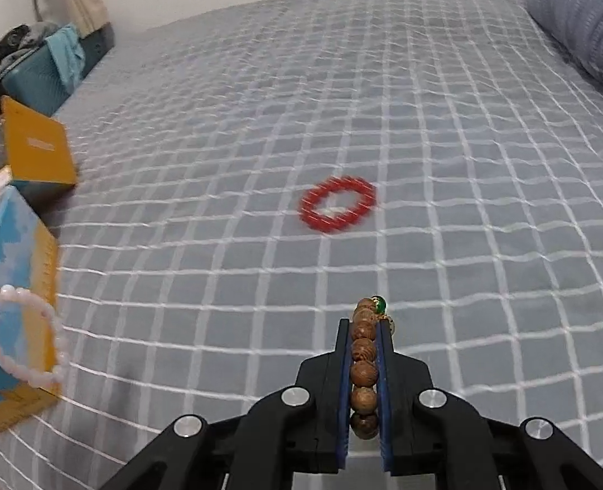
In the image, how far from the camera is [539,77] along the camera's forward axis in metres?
0.461

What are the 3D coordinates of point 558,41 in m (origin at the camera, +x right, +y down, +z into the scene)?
(0.575, -0.496, 0.531)

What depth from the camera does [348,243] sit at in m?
0.297

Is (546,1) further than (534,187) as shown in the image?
Yes

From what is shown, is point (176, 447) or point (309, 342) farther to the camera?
point (309, 342)

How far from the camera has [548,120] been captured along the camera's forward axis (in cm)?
37.4

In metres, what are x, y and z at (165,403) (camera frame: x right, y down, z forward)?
(-0.112, 0.122, 0.236)

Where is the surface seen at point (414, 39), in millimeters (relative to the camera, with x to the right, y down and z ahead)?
(226, -453, 626)

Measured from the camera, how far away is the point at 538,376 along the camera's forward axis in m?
0.184

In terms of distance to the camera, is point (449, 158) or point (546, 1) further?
point (546, 1)

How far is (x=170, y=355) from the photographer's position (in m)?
0.261

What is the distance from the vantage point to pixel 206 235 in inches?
13.41

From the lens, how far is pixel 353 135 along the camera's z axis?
0.415 meters

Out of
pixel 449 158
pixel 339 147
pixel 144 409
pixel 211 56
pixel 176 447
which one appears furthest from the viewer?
pixel 211 56

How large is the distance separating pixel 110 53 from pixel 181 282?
3.989 ft

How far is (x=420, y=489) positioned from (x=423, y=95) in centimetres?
49.6

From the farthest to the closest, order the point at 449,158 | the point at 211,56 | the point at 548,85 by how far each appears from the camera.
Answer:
the point at 211,56 → the point at 548,85 → the point at 449,158

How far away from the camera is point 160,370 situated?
255 mm

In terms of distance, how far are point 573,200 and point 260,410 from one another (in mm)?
356

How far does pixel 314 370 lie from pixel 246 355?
17.3 centimetres

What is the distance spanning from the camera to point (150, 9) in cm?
97.1

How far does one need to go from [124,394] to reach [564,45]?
3.165ft

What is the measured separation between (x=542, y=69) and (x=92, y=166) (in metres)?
0.872
